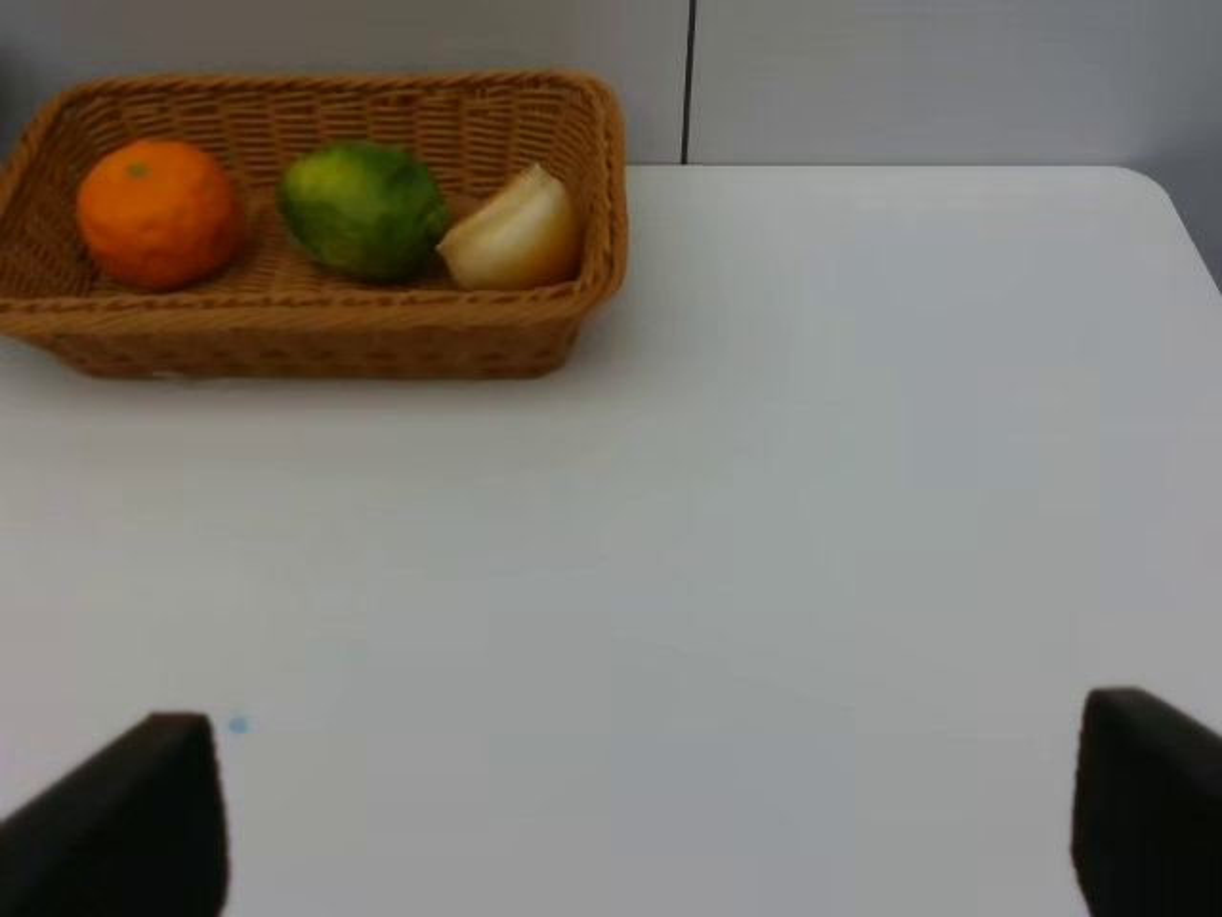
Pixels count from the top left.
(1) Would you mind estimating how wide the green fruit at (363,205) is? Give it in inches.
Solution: Around 3.0 inches.
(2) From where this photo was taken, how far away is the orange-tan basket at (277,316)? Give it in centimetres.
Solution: Around 48.1 centimetres.
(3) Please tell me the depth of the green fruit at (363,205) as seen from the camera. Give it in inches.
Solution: Around 21.1 inches.
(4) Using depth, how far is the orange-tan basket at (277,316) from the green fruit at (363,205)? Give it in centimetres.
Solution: Around 8.3 centimetres.
